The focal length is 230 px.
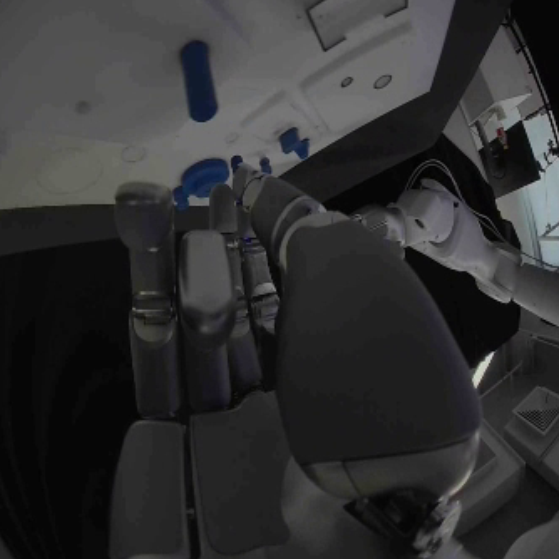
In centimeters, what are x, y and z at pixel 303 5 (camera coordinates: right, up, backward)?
(1.1, 13.4, -9.7)

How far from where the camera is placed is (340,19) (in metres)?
0.099

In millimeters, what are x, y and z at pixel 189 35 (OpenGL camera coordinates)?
(-54, 106, -92)

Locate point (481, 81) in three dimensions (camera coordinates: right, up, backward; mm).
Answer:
(1271, 998, -835)

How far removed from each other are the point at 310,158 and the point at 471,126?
1636mm

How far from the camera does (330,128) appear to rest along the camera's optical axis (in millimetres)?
271

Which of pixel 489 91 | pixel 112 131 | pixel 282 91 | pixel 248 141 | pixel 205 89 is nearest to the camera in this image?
pixel 205 89

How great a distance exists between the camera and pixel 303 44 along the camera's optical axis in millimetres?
129

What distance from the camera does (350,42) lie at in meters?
0.133

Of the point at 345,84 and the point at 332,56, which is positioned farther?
the point at 345,84

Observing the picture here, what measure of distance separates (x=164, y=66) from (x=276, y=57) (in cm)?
8.1

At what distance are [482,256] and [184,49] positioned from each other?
0.654 metres

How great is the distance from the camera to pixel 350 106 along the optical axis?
23.3 cm

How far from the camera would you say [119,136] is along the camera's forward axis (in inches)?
5.26

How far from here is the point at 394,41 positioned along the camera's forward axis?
13.5 cm

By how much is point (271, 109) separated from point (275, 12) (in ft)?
0.318

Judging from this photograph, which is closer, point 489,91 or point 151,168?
point 151,168

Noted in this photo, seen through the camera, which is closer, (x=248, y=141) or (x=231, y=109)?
(x=231, y=109)

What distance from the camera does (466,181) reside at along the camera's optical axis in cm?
108.6

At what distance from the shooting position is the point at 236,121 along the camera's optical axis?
7.65 inches

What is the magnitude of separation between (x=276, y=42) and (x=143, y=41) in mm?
88

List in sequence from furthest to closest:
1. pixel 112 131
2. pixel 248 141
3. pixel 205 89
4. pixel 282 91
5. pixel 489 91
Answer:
pixel 489 91 → pixel 248 141 → pixel 282 91 → pixel 112 131 → pixel 205 89

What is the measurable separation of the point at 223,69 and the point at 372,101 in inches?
7.84
